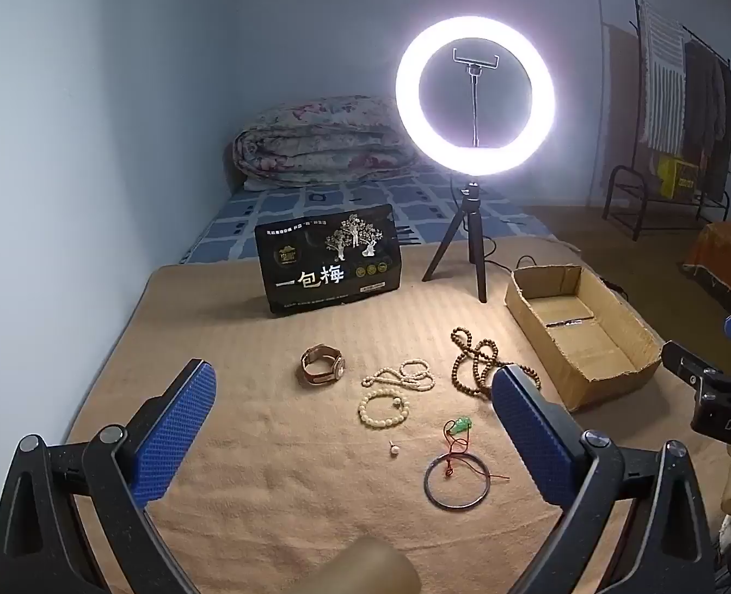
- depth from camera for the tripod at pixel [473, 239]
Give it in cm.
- about 55.9 cm
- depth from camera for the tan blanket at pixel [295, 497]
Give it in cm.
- about 29.7 cm
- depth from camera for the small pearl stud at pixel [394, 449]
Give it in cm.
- about 34.2 cm
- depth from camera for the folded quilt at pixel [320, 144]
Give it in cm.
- about 114.0 cm
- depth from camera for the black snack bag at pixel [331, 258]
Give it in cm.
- about 54.3 cm
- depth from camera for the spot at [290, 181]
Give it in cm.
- about 118.6 cm
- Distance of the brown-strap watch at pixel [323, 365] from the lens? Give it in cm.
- about 45.8 cm
